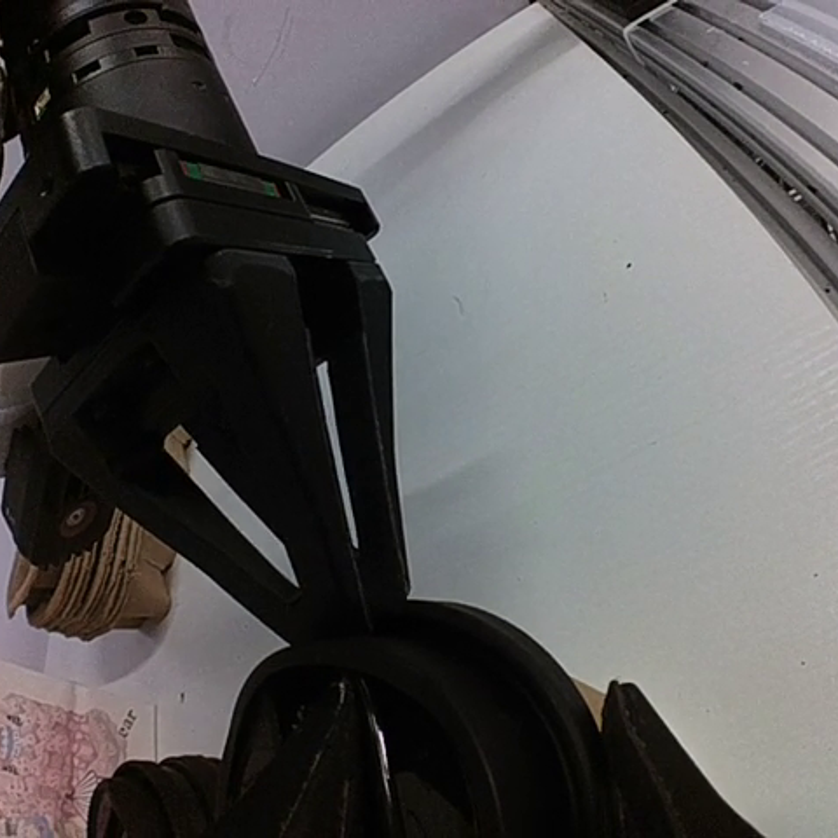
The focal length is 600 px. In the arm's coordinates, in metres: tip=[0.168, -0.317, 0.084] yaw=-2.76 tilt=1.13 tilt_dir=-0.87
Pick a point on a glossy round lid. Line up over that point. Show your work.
Glossy round lid: at (472, 683)
Spot straight below the gripper: (486, 716)
Error right in the picture ≈ 0.003 m
Error up in the picture ≈ 0.004 m
Picture right, in the arm's axes = (cos(yaw), sin(yaw)) = (cos(-2.76), sin(-2.76)) = (-0.928, -0.372)
Picture up, in the arm's axes = (-sin(yaw), cos(yaw)) = (0.372, -0.928)
Move = error right × picture right + error up × picture up = 0.003 × (-0.928, -0.372) + 0.004 × (0.372, -0.928) = (-0.001, -0.005) m
New position = tip + move = (0.168, -0.317) + (-0.001, -0.005) = (0.167, -0.322) m
Length of the move = √((-0.001)² + (-0.005)²) = 0.005 m
Lined up to begin with (within 0.02 m)? 0.005 < 0.02, so yes
